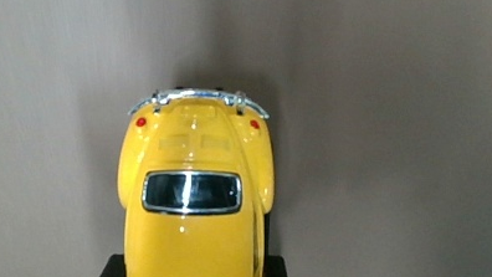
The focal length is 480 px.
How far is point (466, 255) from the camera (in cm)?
20.7
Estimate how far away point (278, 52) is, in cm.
18.3
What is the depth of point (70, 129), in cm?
18.4
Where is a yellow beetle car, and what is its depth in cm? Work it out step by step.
Pixel: (195, 175)
Edges: (126, 241), (264, 241)
Size in pixels = 264 - 126 = 138 px
Actual size ≈ 4.0 cm
Depth = focal length × actual size / size in pixels = 480 × 4.0 / 138 = 13.9 cm
